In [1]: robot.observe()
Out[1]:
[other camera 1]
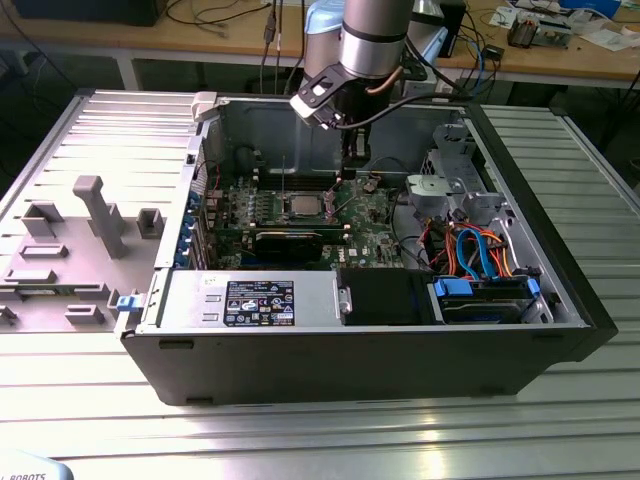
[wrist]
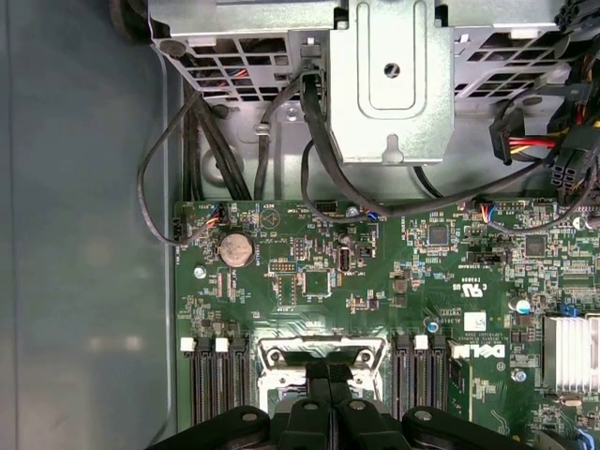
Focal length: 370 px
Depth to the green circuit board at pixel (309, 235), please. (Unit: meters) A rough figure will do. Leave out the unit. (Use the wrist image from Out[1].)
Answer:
0.23
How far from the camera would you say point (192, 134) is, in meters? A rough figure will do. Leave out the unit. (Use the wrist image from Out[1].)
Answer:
0.24
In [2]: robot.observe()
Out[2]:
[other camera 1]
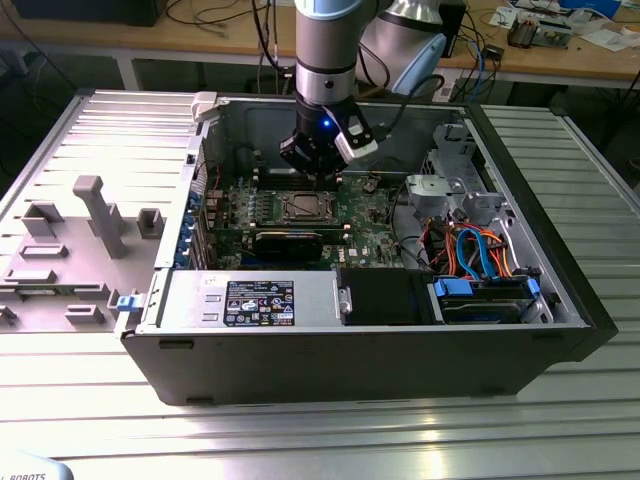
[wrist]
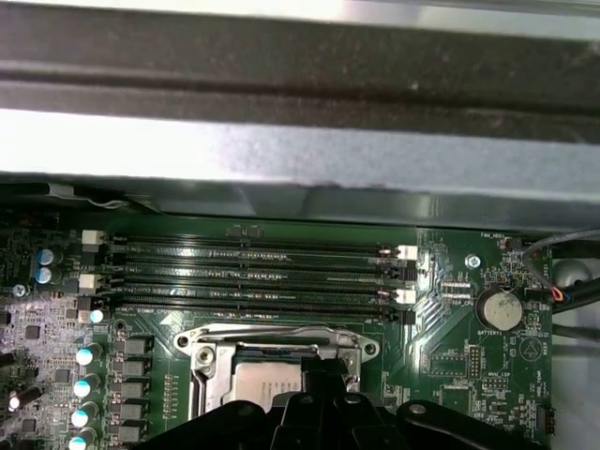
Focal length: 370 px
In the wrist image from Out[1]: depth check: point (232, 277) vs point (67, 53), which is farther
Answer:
point (232, 277)
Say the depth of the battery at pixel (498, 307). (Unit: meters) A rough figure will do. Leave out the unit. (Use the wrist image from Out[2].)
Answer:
0.19
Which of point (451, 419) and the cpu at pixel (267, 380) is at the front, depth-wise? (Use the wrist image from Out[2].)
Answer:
point (451, 419)
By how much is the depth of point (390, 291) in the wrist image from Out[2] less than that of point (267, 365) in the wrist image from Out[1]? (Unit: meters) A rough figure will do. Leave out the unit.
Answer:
0.05
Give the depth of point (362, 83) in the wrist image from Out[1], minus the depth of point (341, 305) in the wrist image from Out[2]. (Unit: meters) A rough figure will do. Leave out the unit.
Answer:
-0.04
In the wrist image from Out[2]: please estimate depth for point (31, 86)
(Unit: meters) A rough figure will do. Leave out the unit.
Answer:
0.04
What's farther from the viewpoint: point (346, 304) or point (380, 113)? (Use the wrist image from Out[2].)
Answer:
point (346, 304)
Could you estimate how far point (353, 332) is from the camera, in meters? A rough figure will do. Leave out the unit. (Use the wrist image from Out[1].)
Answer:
0.23
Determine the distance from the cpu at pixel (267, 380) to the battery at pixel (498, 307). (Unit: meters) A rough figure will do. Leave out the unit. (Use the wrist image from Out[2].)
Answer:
0.12
